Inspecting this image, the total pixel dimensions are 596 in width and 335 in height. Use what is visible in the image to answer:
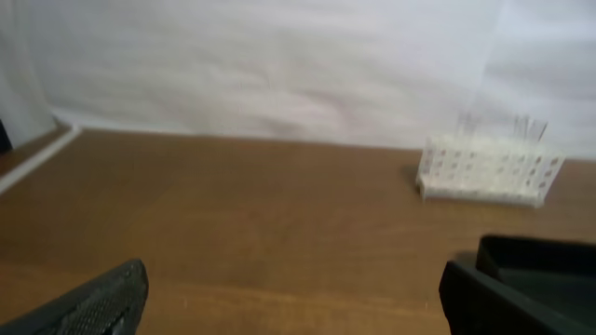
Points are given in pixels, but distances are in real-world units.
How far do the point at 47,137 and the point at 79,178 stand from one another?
0.731 feet

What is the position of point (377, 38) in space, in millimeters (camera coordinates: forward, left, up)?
(540, -152, 233)

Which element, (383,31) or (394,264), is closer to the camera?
(394,264)

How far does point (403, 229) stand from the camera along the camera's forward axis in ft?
1.315

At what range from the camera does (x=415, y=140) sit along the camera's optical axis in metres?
0.621

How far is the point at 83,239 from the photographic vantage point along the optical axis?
36.2 centimetres

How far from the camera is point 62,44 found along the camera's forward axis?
593 millimetres

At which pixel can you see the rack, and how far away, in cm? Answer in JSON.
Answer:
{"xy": [489, 171], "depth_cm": 44.2}

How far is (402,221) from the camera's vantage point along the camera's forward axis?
41.5 cm

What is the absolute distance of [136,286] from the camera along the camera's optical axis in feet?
0.304

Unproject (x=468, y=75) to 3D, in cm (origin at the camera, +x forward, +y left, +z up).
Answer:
(55.6, -32.7, 17.2)

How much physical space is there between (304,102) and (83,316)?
0.562 meters

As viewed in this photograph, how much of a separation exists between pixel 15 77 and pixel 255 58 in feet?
1.665

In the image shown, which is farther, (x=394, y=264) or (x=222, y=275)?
(x=394, y=264)

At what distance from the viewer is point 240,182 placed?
1.600ft

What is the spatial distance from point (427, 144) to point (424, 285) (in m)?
0.229

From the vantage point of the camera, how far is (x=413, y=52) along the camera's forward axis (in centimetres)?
54.6

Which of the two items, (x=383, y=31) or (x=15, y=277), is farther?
(x=383, y=31)
